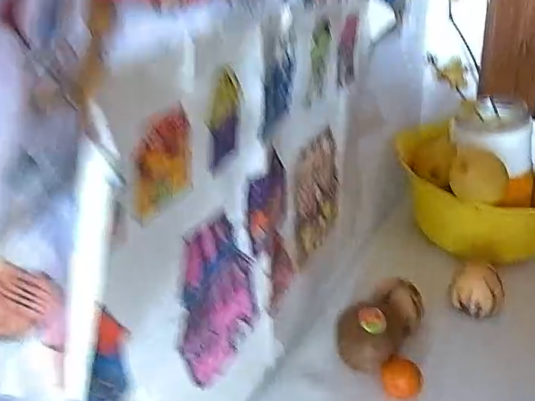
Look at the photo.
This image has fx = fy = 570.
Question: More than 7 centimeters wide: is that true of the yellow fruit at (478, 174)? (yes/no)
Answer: No.

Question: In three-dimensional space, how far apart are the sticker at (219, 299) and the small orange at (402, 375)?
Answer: Roughly 17.1 centimeters.

